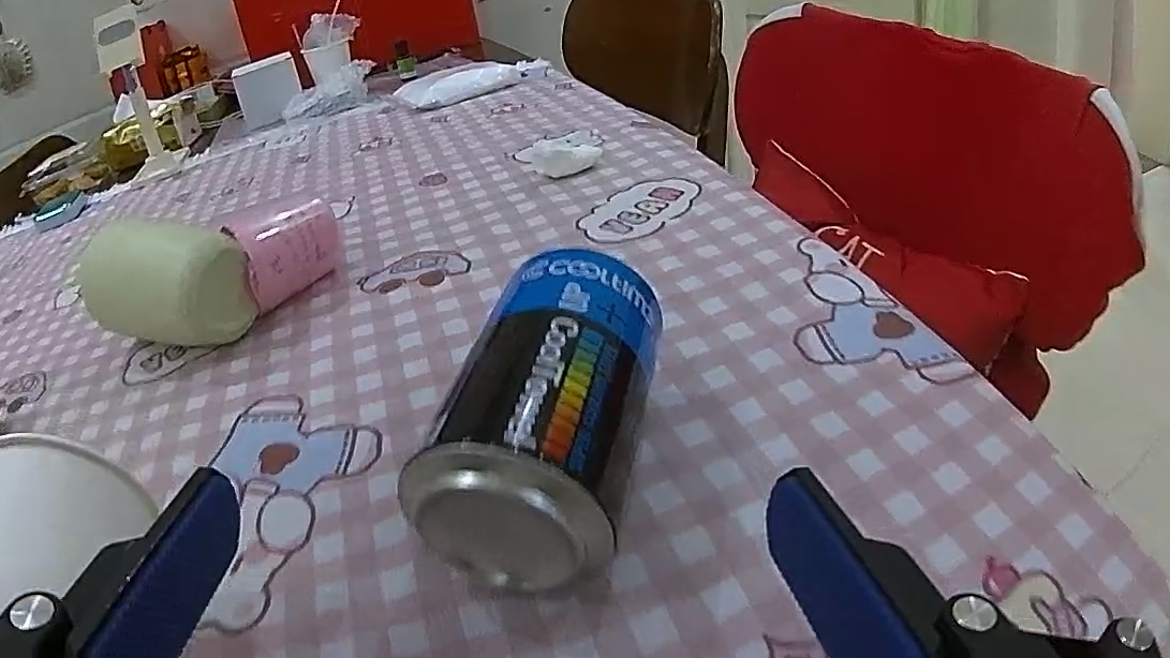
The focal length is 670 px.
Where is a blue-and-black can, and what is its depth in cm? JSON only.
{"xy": [548, 417], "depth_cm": 17.4}
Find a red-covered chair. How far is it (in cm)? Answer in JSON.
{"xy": [934, 170], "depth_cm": 43.3}
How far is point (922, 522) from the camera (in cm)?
17.7
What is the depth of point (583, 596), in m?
0.19
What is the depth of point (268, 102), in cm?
87.3
